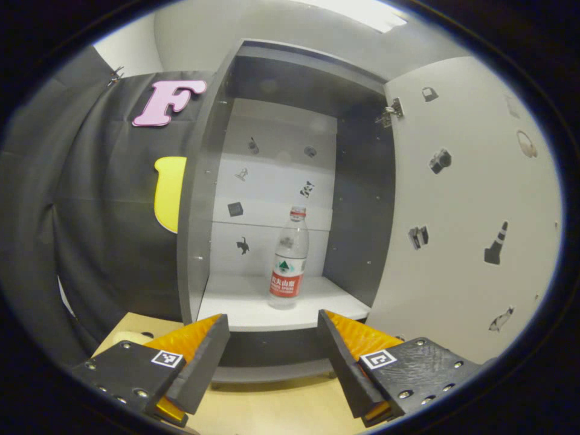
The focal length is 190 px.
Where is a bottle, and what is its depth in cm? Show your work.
Position in the image: (292, 246)
Edge pixels: (275, 255), (305, 260)
Span in pixels = √((305 - 275)² + (260 - 255)²) = 30 px
True span ≈ 6.0 cm
Distance from the camera = focal length × true span / span in pixels = 190 × 6.0 / 30 = 38.0 cm
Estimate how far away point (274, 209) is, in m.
0.57
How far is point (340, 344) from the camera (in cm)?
9.0
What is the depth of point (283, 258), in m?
0.36
